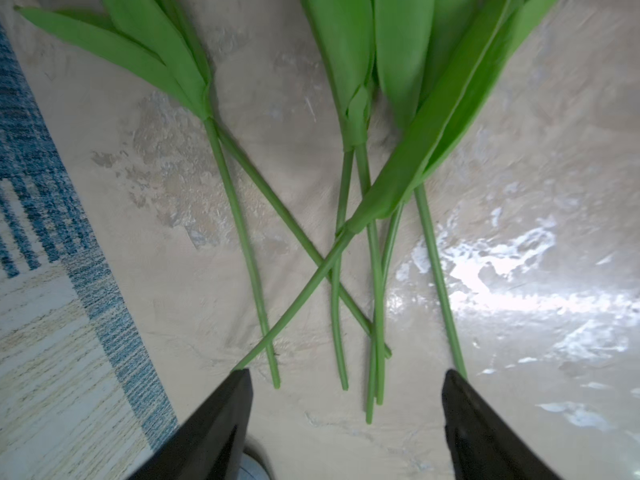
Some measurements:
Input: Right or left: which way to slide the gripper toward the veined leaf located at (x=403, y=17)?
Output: right
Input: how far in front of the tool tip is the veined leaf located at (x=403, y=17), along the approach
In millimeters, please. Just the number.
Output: 50
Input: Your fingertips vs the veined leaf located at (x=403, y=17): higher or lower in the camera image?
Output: lower
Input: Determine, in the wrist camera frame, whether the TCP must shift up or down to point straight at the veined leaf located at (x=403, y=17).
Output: up
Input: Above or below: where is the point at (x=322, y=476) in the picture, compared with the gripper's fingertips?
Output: below
